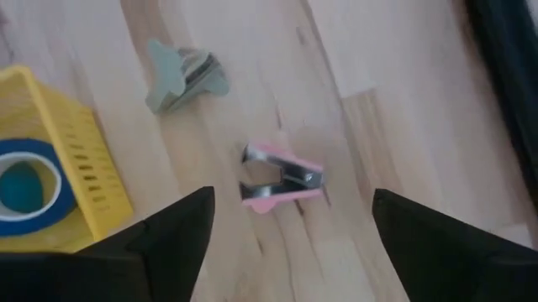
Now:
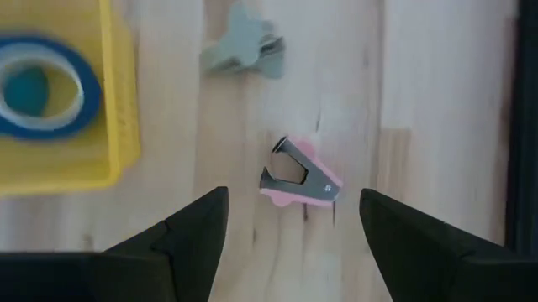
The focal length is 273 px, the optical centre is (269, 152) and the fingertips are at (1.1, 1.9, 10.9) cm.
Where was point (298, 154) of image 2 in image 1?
[267, 157]
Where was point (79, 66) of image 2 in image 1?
[47, 153]
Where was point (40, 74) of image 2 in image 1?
[30, 170]
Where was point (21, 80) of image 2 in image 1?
[7, 182]
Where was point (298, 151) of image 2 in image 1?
[265, 154]
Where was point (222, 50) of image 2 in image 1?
[158, 90]
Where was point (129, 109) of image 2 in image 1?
[103, 173]
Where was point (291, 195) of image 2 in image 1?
[273, 197]
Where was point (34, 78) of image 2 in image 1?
[23, 176]
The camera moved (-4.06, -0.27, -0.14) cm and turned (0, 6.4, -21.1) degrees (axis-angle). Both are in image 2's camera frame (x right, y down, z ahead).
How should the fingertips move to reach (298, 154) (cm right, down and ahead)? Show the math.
In image 1: (267, 157)
Lens distortion: small
Corrected for the turn = (267, 157) rotated by (0, -6.4, 21.1) degrees = (235, 150)
Disparity in x = 235 - 298 = -63 px
Pixels from centre = 235 - 269 = -34 px
Depth = (focal length * move right - pixels from centre * move ahead) / disparity = (273 * (-4.06) - (-34) * (-0.14)) / (-63) = (-1108.38 - 4.76) / (-63) = -1113.14 / (-63) = 17.7 cm
Right of the camera = (x - centre x) * depth / focal length = (298 - 269) * 17.7 / 273 = 1.9 cm
Down from the camera = (y - centre y) * depth / focal length = (154 - 152) * 17.7 / 273 = 0.1 cm
From the fingertips = (right, down, depth) - fingertips = (1.9, 0.1, 17.7) - (1.1, 1.9, 10.9) = (0.8, -1.8, 6.8) cm
Would closing now pinch that exact spot? no
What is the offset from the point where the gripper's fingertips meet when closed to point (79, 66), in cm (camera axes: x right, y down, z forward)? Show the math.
In image 1: (47, 153)
Lens distortion: small
Corrected for the turn = (47, 153) rotated by (0, -6.4, 21.1) degrees = (8, 59)
Disparity in x = 8 - 79 = -71 px
Pixels from centre = 8 - 269 = -261 px
Depth = (focal length * move right - pixels from centre * move ahead) / disparity = (273 * (-4.06) - (-261) * (-0.14)) / (-71) = (-1108.38 - 36.54) / (-71) = -1144.92 / (-71) = 16.1 cm
Right of the camera: about -11.3 cm
Down from the camera: about -5.2 cm
From the fingertips = (right, down, depth) - fingertips = (-11.3, -5.2, 16.1) - (1.1, 1.9, 10.9) = (-12.4, -7.1, 5.2) cm
Would closing now pinch that exact spot? no
